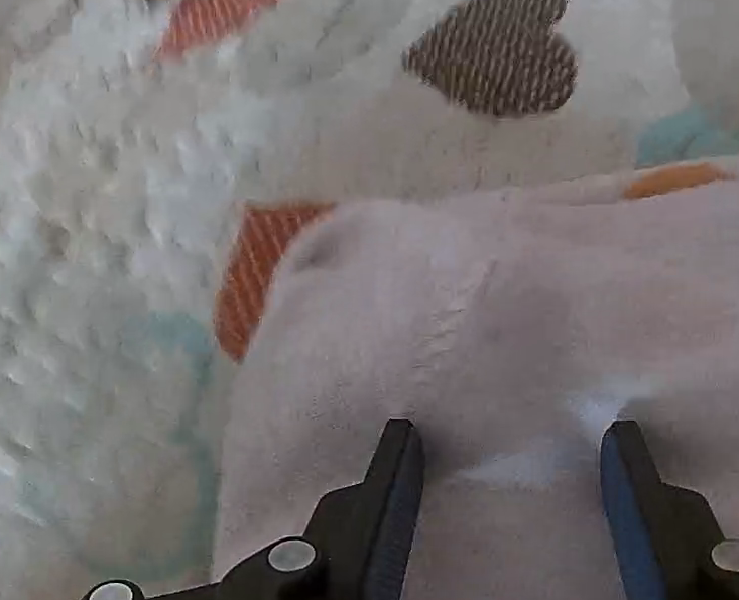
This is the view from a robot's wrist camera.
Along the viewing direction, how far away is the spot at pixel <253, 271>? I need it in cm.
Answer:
20.7 cm, roughly.
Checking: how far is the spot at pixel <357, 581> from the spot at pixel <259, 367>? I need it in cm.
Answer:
Approximately 7.9 cm.
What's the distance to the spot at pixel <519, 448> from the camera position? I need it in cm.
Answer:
About 11.7 cm from the camera.
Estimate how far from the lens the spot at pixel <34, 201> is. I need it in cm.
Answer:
It's 26.9 cm away.
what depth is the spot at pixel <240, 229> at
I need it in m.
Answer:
About 0.218 m.
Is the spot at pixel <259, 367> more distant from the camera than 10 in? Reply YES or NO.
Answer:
NO
